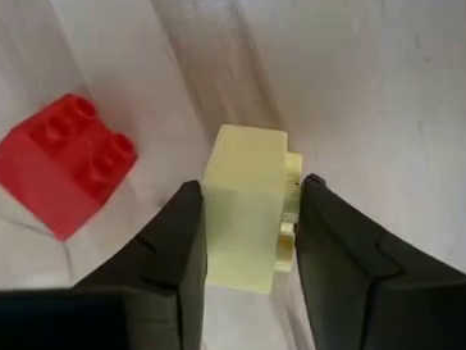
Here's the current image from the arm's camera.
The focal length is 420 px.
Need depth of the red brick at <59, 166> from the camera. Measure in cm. About 11.2 cm from the camera.
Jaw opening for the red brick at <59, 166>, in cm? Somewhere near 3.1 cm.
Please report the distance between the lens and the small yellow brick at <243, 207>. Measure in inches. Maybe 3.9 in.
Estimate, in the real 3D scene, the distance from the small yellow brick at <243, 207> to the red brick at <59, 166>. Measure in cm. About 5.1 cm apart.
